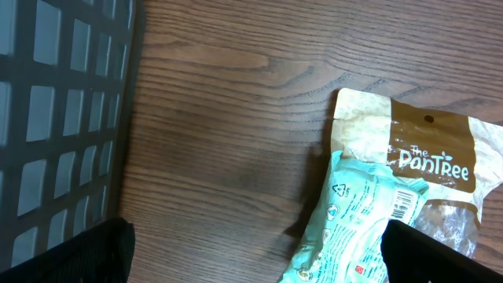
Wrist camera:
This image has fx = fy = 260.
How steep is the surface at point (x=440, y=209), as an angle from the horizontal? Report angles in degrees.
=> 11
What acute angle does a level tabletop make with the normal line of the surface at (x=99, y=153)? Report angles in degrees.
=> 9
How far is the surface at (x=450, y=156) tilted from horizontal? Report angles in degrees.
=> 22
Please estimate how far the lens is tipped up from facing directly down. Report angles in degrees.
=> 8
